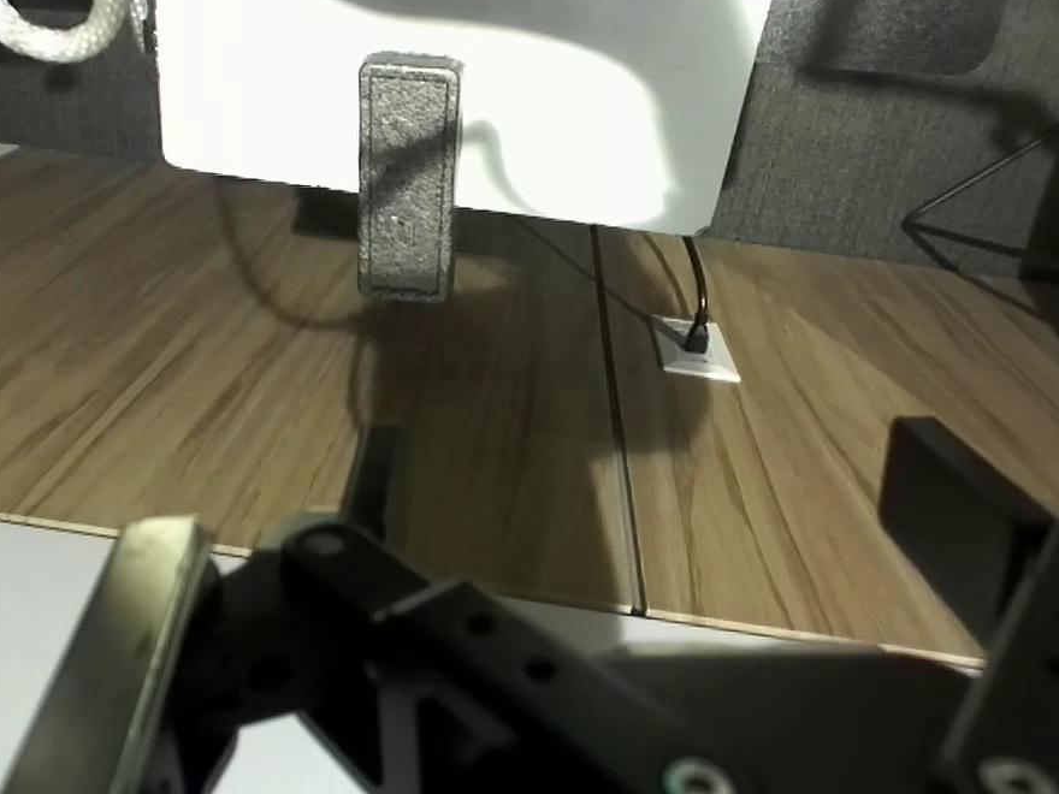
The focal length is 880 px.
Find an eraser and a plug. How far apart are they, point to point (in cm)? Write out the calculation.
Eraser: at (409, 179), depth ≈ 43.2 cm
Plug: at (700, 345), depth ≈ 95.4 cm
Difference across the image ≈ 27.6 cm
Depth difference = 95.4 - 43.2 = 52.2 cm
Total distance = √(difference across the image² + depth difference²) = √(27.6² + 52.2²) = 59.0 cm
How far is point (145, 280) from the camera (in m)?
1.006
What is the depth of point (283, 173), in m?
0.477
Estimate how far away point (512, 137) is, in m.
0.453
